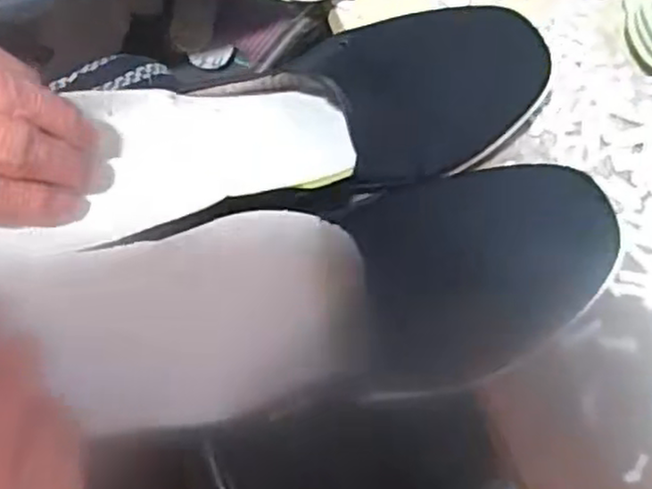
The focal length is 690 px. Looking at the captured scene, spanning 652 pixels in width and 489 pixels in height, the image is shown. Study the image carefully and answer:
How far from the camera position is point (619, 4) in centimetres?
43.7

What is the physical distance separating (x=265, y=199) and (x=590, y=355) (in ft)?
0.632

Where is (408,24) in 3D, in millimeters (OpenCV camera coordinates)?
(44, -123, 377)

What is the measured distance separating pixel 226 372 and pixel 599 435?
18.6 cm

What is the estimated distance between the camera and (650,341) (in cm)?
38.8

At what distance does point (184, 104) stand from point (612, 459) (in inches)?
10.61

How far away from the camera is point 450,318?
0.358 metres

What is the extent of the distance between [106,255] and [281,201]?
86 mm

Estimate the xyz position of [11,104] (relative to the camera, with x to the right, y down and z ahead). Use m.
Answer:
(-0.108, -0.048, 0.221)

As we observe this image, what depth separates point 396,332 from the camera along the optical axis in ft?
1.180

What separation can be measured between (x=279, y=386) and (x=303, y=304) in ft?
0.140

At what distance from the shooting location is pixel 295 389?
0.357m

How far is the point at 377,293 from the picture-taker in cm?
35.6

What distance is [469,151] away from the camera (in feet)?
1.228

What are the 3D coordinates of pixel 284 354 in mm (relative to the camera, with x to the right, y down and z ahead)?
(-23, 51, 348)

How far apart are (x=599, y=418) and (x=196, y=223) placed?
0.228 m

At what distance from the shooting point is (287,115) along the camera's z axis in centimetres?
37.0

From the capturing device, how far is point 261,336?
13.26 inches
